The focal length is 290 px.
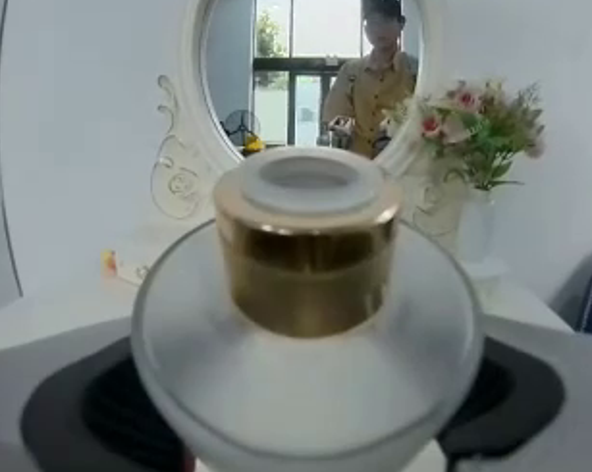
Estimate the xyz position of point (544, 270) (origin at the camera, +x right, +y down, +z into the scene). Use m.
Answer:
(0.590, 0.117, 0.595)

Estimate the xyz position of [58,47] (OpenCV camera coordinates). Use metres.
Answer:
(-0.625, -0.445, 0.512)

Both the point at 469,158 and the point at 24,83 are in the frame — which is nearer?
the point at 469,158

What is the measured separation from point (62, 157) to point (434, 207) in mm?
884

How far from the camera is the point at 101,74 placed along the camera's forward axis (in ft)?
1.710

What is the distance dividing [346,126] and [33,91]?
84.7 centimetres

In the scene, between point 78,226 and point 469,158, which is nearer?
point 469,158

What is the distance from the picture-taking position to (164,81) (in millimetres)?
501

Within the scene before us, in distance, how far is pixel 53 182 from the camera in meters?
0.643

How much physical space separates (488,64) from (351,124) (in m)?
0.309

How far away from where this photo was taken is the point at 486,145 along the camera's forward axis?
0.386m

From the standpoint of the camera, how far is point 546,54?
0.421 metres

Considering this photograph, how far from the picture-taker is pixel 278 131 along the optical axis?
0.562 metres

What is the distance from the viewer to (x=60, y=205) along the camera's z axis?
26.05 inches

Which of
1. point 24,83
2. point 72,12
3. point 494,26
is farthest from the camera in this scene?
point 24,83

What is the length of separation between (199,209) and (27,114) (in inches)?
24.05

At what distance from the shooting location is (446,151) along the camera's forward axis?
40.7 centimetres

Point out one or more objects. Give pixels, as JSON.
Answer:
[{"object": "small container", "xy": [305, 316]}]
